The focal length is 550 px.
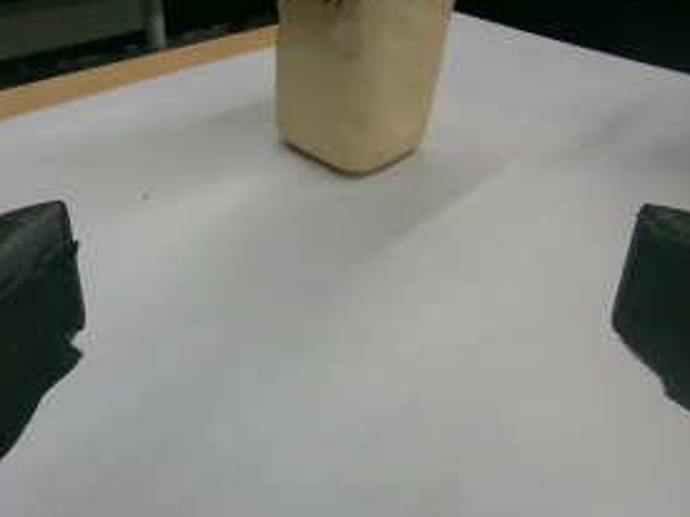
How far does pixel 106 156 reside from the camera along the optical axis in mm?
334

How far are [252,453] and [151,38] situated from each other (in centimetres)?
178.5

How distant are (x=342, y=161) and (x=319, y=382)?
6.14 inches

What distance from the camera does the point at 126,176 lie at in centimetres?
31.9

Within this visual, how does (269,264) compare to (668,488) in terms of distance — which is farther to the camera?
(269,264)

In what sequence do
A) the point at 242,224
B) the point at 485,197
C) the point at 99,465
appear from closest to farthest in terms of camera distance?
the point at 99,465, the point at 242,224, the point at 485,197

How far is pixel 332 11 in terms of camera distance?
0.282 m

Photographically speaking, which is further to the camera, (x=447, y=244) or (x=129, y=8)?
(x=129, y=8)

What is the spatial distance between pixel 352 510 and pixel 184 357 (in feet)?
0.292

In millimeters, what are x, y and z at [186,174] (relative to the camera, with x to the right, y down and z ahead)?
(-97, -52, 328)

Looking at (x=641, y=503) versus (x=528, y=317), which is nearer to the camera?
(x=641, y=503)

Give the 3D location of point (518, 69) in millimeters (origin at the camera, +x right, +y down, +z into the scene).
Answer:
(163, -180, 522)

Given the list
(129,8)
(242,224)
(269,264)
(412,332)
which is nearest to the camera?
(412,332)

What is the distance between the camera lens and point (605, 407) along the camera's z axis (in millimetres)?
225

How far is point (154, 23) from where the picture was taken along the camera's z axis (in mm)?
1660

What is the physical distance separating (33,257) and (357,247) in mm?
221

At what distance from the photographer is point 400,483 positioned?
0.189 metres

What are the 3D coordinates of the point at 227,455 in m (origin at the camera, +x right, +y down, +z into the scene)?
(-0.041, 0.068, 0.189)

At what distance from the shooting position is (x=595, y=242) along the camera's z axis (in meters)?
0.314

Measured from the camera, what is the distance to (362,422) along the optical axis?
20.6cm

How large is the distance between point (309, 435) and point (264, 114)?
0.885 feet

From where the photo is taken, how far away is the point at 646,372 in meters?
0.242
